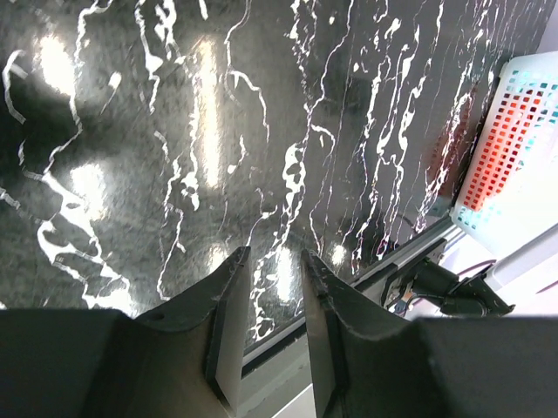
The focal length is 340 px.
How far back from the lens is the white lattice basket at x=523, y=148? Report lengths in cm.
50.4
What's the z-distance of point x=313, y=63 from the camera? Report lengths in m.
0.241
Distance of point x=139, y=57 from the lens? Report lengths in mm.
164
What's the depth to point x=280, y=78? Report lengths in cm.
22.7
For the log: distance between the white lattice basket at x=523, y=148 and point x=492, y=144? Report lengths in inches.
1.7
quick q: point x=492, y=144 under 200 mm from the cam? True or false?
False
